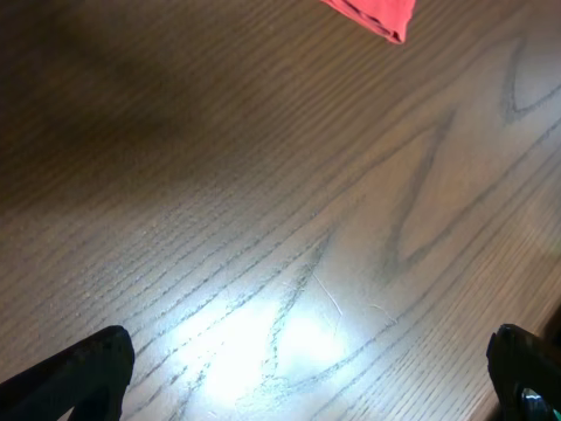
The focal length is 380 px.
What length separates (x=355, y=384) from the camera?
8.82 inches

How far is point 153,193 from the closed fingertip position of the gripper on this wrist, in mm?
111

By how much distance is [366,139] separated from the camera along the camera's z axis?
213 mm

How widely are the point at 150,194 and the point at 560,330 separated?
32.5 centimetres

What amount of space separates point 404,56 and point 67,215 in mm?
194

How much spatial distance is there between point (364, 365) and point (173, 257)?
0.130 meters

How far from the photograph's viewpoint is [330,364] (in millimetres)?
216

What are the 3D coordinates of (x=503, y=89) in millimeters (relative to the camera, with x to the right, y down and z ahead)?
(153, -83, 247)

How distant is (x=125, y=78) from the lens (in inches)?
6.64

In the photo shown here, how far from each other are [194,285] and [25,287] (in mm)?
67

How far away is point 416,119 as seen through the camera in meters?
0.224

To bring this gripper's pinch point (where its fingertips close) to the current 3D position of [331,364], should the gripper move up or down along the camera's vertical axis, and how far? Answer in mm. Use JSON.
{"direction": "down", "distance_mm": 55}

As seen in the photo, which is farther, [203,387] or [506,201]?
[506,201]

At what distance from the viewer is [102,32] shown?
16.4 cm

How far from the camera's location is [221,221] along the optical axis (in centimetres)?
18.8

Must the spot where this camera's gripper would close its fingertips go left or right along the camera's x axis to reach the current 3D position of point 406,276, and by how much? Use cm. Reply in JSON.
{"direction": "right", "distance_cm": 7.1}

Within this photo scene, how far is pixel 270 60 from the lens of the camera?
190 mm

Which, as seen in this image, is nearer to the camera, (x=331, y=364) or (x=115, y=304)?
(x=115, y=304)

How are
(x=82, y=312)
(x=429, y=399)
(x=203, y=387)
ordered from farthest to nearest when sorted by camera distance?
(x=429, y=399)
(x=203, y=387)
(x=82, y=312)

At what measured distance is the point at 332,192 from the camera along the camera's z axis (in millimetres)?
208

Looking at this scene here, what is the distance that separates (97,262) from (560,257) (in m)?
0.324

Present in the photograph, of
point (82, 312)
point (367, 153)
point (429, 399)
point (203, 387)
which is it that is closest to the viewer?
point (82, 312)

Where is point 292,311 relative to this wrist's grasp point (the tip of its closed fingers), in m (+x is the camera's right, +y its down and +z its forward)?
(0.000, 0.021, 0.110)

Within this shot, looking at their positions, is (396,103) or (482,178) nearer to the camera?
(396,103)

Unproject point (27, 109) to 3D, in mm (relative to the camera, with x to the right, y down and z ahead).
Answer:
(-100, -40, 158)

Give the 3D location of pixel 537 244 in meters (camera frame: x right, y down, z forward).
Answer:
(0.196, 0.026, 0.273)

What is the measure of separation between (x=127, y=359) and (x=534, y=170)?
11.41 inches
